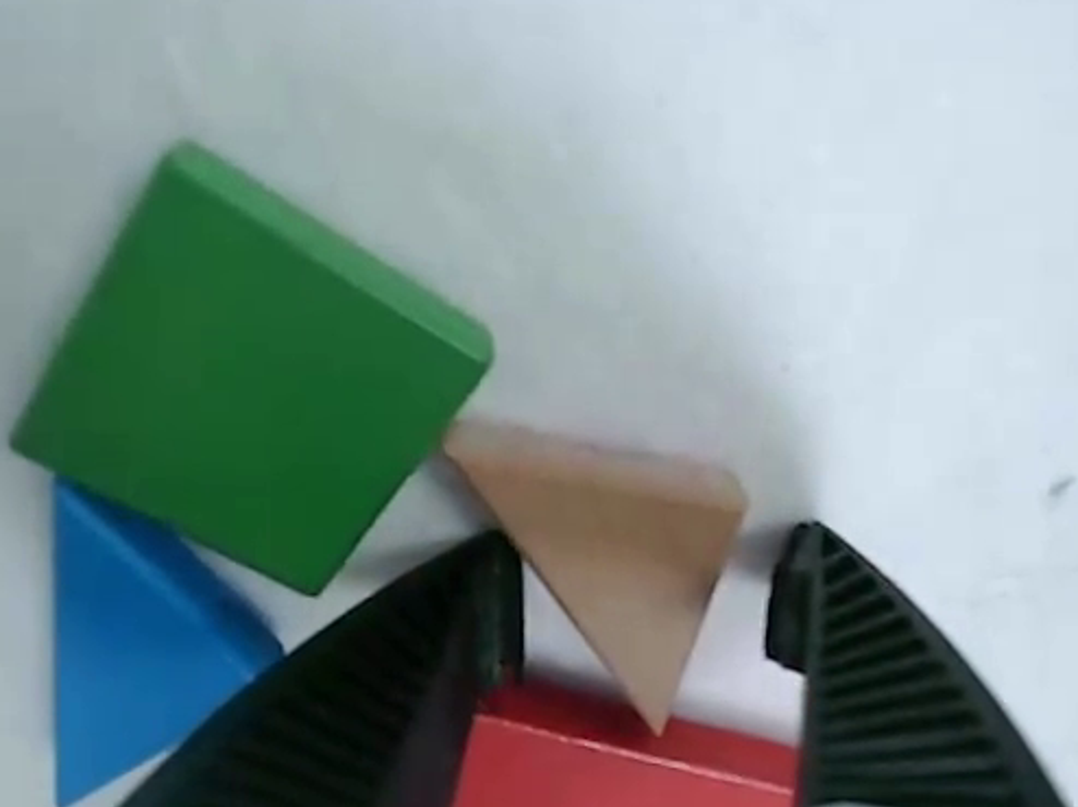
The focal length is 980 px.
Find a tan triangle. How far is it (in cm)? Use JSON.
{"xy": [609, 546], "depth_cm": 13.0}
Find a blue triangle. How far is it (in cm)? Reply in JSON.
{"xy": [132, 635], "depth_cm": 13.3}
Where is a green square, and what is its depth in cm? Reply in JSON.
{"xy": [245, 400], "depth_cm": 11.7}
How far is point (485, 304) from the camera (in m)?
0.121
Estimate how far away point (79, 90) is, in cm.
10.7
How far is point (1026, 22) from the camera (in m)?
0.113
